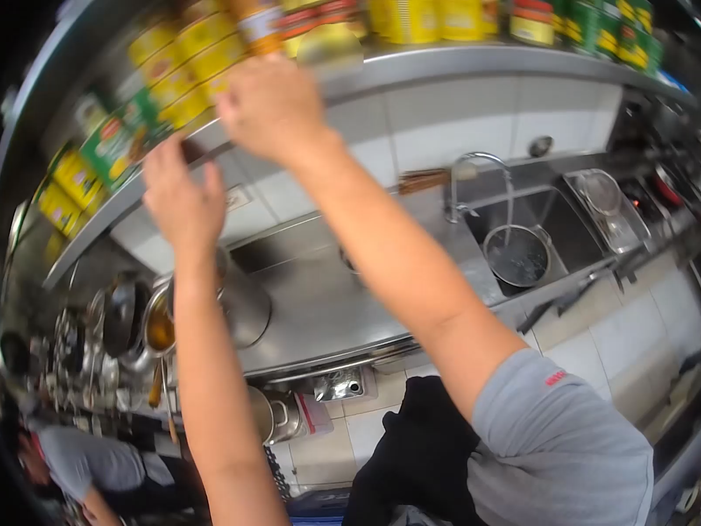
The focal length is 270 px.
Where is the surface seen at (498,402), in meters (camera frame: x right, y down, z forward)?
(0.124, 0.119, 0.182)

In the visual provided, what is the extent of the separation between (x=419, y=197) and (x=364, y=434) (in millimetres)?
1203

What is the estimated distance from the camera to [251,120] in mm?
221

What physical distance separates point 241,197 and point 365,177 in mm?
587

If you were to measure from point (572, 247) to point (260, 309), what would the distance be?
2314mm

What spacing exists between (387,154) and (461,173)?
0.220 meters

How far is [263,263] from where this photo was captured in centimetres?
110.7

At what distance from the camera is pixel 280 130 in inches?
8.84

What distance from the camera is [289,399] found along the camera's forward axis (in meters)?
1.127

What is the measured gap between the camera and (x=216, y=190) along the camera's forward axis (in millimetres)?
289

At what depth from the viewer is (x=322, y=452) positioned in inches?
47.66

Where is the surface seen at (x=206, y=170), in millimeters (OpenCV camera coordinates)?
(-186, -118, 293)

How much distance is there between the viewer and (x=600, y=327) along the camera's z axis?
1040mm

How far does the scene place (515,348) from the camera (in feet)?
0.715

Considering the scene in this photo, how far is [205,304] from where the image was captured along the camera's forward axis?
0.254m

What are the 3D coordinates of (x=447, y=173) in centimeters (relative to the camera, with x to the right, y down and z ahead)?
(28.3, -26.9, 73.3)
